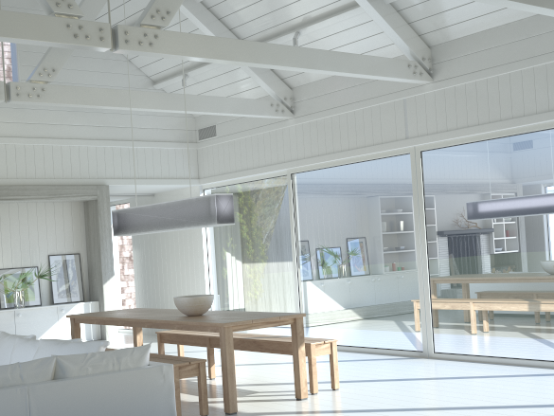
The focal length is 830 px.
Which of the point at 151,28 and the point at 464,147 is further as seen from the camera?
the point at 464,147

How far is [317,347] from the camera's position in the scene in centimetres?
766

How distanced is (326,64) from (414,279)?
2.82 m

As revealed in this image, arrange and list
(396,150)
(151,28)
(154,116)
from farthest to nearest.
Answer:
(154,116), (396,150), (151,28)

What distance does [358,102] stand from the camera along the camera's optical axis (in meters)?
10.4

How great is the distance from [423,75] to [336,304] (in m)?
3.12

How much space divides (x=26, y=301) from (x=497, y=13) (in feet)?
23.0

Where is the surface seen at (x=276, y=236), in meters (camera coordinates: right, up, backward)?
(-0.02, -0.40, -11.70)

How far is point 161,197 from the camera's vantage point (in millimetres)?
13834

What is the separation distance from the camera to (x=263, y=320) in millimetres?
7086

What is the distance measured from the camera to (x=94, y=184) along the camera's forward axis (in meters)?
11.8

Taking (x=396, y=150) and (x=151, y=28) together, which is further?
(x=396, y=150)

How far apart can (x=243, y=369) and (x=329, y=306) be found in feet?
5.97

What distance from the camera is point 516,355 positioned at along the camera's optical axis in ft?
28.7

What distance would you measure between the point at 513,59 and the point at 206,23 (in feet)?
12.3

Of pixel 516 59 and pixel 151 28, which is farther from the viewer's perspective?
pixel 516 59

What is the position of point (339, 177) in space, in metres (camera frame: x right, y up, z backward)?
(0.78, 0.38, -10.68)

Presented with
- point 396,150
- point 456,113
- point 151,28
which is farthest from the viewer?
point 396,150

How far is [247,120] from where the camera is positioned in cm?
1202

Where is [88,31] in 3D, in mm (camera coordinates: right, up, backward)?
(-1531, 1429, -6753)

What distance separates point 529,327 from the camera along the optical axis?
8637 mm

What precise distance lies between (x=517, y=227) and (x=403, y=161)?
1672 mm

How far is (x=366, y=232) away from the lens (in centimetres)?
1033
